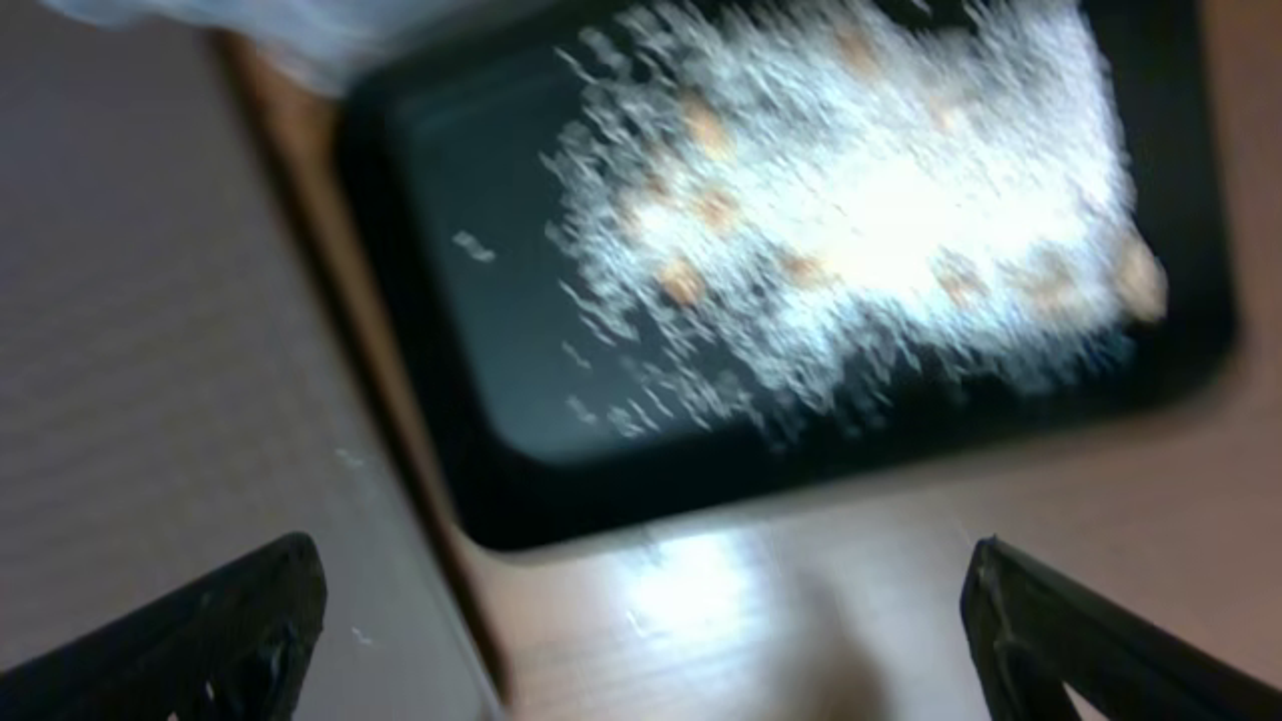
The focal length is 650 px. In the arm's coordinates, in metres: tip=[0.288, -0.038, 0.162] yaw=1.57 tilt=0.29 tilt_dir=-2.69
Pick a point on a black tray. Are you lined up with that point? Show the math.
Black tray: pixel (455, 117)
Going straight down, the gripper lands at: (691, 373)
Offset right in the image ~ -0.093 m
Offset up in the image ~ 0.100 m
Image right, in the arm's axes = (cos(yaw), sin(yaw)) = (cos(1.57), sin(1.57)) = (0.001, 1.000)
Image up, in the arm's axes = (-sin(yaw), cos(yaw)) = (-1.000, 0.001)
Move = offset right * image right + offset up * image up = -0.093 * (0.001, 1.000) + 0.100 * (-1.000, 0.001) = (-0.100, -0.093) m
Target = tip + move = (0.288, -0.038) + (-0.100, -0.093) = (0.188, -0.131) m
Distance to move = sqrt((-0.100)**2 + (-0.093)**2) = 0.137 m
Lined up (within 0.02 m)? 0.137 >= 0.02, so no
